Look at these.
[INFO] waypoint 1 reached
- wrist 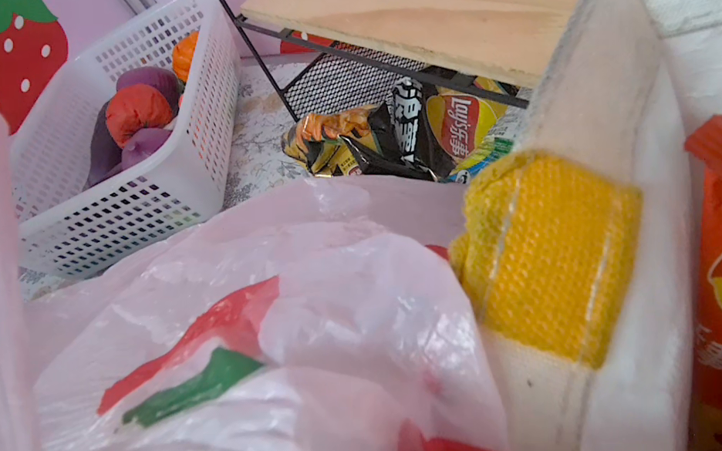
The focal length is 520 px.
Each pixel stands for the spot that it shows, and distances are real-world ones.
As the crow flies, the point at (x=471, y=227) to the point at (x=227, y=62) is 56.9 cm.
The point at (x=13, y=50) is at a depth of 67.1 cm.
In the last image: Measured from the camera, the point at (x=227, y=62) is 60.9 cm away.
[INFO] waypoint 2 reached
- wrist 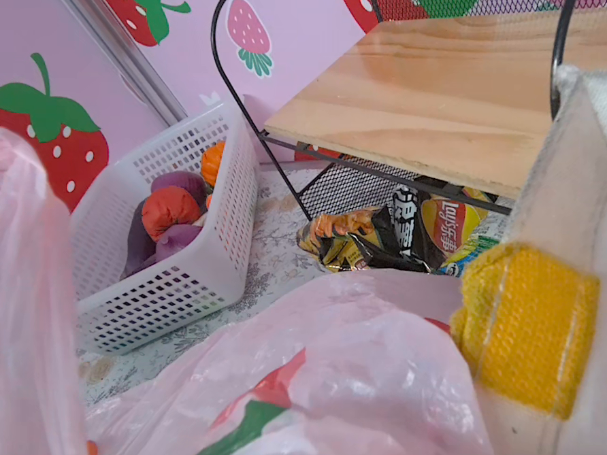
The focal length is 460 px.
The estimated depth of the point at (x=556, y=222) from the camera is 11.3 cm.
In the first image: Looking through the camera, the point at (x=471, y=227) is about 9.8 cm away.
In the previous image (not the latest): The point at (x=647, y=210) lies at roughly 10.7 cm from the camera.
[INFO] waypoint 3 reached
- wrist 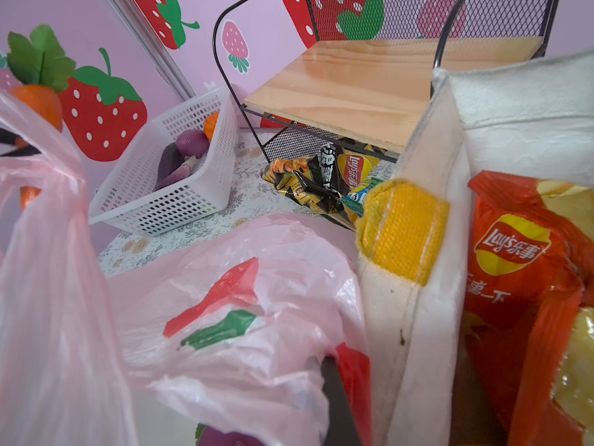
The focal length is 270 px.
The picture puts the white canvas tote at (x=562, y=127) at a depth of 11.2 cm.
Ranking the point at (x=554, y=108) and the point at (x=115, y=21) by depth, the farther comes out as the point at (x=115, y=21).
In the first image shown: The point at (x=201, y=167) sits 48.3 cm from the camera.
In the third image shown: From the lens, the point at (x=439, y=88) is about 12.0 cm away.
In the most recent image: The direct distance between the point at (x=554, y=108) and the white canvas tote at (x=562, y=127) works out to 1.1 cm.
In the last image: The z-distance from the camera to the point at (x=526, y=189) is 11.0 cm.
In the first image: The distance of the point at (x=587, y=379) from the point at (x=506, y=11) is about 17.0 cm.
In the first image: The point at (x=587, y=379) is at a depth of 9.2 cm.
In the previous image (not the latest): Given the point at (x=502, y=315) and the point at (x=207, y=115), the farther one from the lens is the point at (x=207, y=115).
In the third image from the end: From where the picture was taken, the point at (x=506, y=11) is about 21.7 cm away.
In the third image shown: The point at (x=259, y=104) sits 33.6 cm from the camera.
